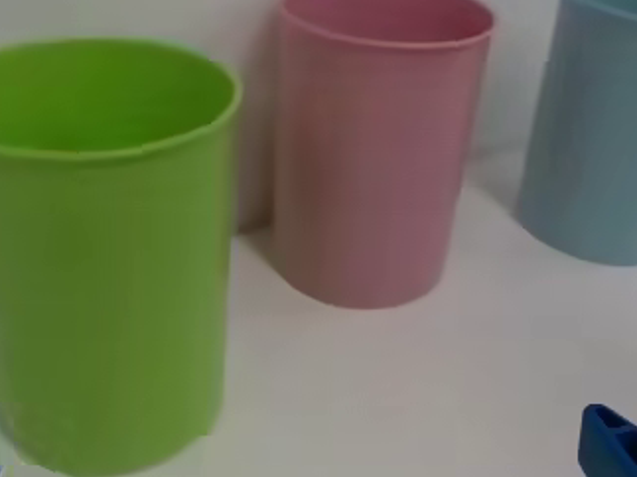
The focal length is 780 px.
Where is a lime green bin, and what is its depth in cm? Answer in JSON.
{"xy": [95, 219], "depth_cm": 37.1}
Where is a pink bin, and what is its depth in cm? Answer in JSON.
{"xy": [375, 109], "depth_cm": 53.0}
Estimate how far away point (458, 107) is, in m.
0.55
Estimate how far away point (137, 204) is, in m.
0.37
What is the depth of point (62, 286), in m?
0.39
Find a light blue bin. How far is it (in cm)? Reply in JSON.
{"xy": [632, 101], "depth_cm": 61.7}
